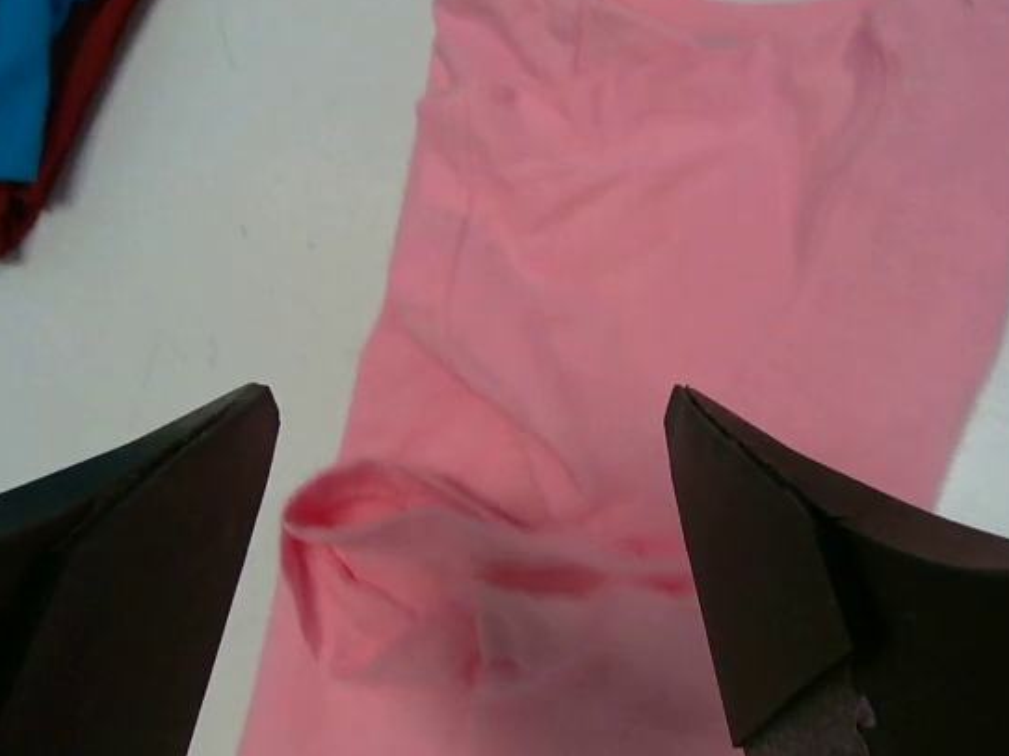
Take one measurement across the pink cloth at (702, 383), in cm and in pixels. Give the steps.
Physical size ~ 18.5 cm
Opposite edges: (386, 294), (950, 453)
Size in pixels = sqrt((950 - 386)**2 + (453 - 294)**2) = 586 px
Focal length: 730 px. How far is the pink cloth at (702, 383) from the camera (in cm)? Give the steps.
Distance = focal length * physical size / size in pixels = 730 * 18.5 / 586 = 23.0 cm
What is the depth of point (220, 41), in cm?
35.2
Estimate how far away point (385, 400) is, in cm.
28.1
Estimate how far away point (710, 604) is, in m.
0.122
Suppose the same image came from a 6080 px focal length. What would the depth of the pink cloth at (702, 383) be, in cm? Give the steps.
Distance = focal length * physical size / size in pixels = 6080 * 18.5 / 586 = 191.9 cm
